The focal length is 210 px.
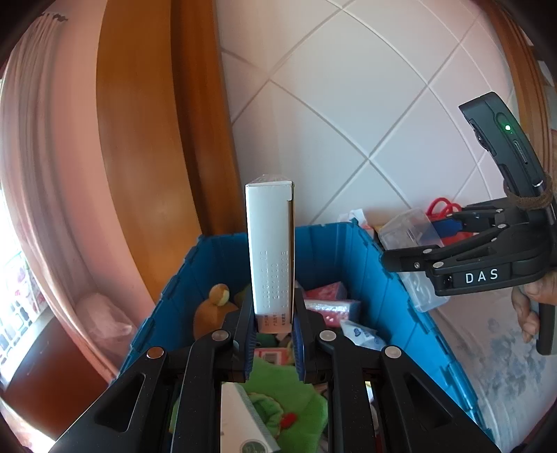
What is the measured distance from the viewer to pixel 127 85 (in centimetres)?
39.2

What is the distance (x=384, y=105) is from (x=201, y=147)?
0.603 metres

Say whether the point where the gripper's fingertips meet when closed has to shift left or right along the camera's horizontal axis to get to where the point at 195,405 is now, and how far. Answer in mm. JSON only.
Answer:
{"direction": "left", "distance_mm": 22}

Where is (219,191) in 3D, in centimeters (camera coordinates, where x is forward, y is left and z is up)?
(59.2, 15.7, 13.2)

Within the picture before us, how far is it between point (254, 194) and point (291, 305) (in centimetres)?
4.8

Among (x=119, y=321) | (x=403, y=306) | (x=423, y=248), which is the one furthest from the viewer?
(x=119, y=321)

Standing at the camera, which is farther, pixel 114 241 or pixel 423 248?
pixel 114 241

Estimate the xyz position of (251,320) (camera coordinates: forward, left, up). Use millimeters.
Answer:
(90, 10, -37)

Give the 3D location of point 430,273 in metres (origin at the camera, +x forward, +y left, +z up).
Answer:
(0.112, -0.102, -0.023)

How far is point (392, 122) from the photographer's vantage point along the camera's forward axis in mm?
574

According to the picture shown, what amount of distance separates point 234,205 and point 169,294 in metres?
0.345

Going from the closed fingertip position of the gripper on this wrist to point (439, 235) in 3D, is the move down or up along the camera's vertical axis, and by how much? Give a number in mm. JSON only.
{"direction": "up", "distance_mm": 38}

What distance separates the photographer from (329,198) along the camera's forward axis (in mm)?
700

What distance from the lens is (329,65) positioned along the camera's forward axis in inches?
19.99

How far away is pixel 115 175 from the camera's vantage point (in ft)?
1.685

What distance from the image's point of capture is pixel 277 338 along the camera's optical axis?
43.1 centimetres

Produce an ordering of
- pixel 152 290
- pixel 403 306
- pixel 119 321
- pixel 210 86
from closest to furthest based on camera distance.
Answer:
pixel 403 306 < pixel 210 86 < pixel 152 290 < pixel 119 321

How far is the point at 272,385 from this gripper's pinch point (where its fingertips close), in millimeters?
212

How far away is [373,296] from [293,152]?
1.588 feet

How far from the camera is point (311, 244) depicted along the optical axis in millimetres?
543

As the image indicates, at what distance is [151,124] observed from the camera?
45.6cm

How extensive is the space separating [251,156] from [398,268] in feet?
1.959

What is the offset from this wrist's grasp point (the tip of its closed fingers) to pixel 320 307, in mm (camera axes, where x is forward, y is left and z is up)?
(264, -89, -100)

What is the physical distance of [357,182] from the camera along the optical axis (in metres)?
0.672

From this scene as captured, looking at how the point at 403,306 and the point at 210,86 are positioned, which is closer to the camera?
the point at 403,306

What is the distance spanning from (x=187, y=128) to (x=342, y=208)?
1.829 ft
